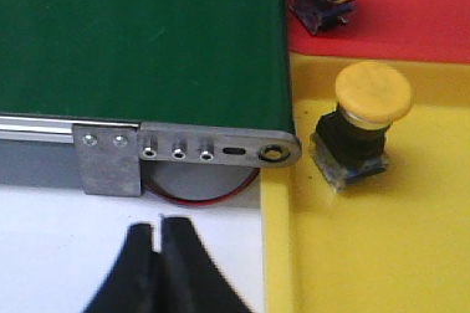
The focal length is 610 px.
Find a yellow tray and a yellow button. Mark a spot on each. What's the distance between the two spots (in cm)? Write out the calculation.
Yellow tray: pixel (410, 280), depth ≈ 32.6 cm
Yellow button: pixel (372, 91), depth ≈ 30.6 cm
Offset across the image ≈ 10.3 cm
Depth offset = 32.6 − 30.6 = 2.0 cm
Distance = √(offset across the image² + depth offset²) = √(10.3² + 2.0²) = 10.5 cm
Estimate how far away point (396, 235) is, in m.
0.34
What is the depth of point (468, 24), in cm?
43.3
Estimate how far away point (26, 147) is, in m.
0.38
